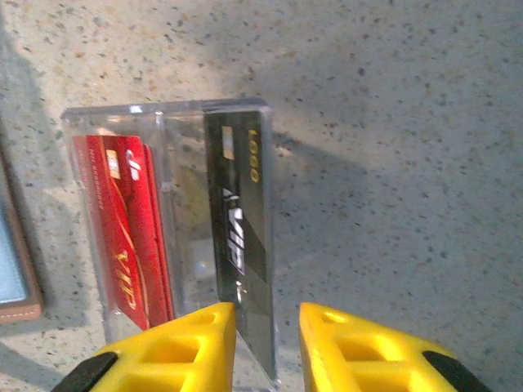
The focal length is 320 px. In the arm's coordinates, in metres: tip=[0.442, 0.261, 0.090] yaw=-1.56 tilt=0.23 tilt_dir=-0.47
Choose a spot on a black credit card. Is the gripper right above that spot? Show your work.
Black credit card: pixel (241, 237)
Spot straight below the gripper: (263, 299)
Offset right in the picture ~ -0.006 m
Offset up in the picture ~ 0.015 m
Picture right, in the arm's axes = (cos(yaw), sin(yaw)) = (cos(-1.56), sin(-1.56)) = (0.011, -1.000)
Picture up, in the arm's axes = (-sin(yaw), cos(yaw)) = (1.000, 0.011)
Move = offset right * picture right + offset up * picture up = -0.006 * (0.011, -1.000) + 0.015 * (1.000, 0.011) = (0.015, 0.006) m
New position = tip + move = (0.442, 0.261) + (0.015, 0.006) = (0.457, 0.267) m
Length of the move = sqrt(0.015**2 + 0.006**2) = 0.016 m
Lined up (within 0.02 m)? 0.016 < 0.02, so yes
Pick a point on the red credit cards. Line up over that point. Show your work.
Red credit cards: pixel (123, 237)
Spot straight below the gripper: (263, 299)
Offset right in the picture ~ -0.054 m
Offset up in the picture ~ 0.009 m
Picture right, in the arm's axes = (cos(yaw), sin(yaw)) = (cos(-1.56), sin(-1.56)) = (0.011, -1.000)
Picture up, in the arm's axes = (-sin(yaw), cos(yaw)) = (1.000, 0.011)
Move = offset right * picture right + offset up * picture up = -0.054 * (0.011, -1.000) + 0.009 * (1.000, 0.011) = (0.008, 0.054) m
New position = tip + move = (0.442, 0.261) + (0.008, 0.054) = (0.450, 0.315) m
Length of the move = sqrt(0.008**2 + 0.054**2) = 0.055 m
Lined up before the move (within 0.02 m)? 0.055 >= 0.02, so no
